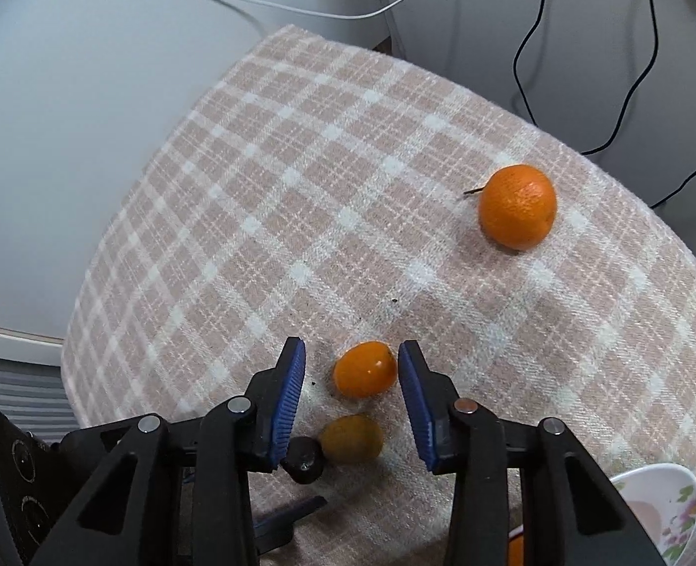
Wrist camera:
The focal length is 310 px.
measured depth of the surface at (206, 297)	17.6 centimetres
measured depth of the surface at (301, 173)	17.4 centimetres
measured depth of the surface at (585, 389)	10.7 centimetres
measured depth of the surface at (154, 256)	20.1 centimetres
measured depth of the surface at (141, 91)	18.6 centimetres
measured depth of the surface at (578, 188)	12.4 centimetres
